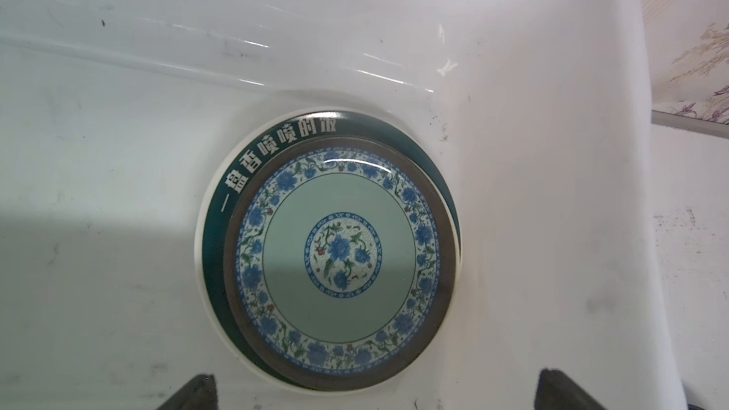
Is the blue patterned plate near (341, 259) on the right-hand or left-hand side of the larger teal-rimmed plate near (221, 197) in this picture? -> Right.
Which direction, right or left, takes the gripper closer to the plastic bin near (526, 65)? -> Right.
On the screen, which way vertically is the blue patterned plate near (341, 259) from the larger teal-rimmed plate near (221, 197)? Up or down? -> Down.
Which direction in the image, down or up, should the blue patterned plate near (341, 259) be moved toward the plastic bin near (526, 65)? -> Up.
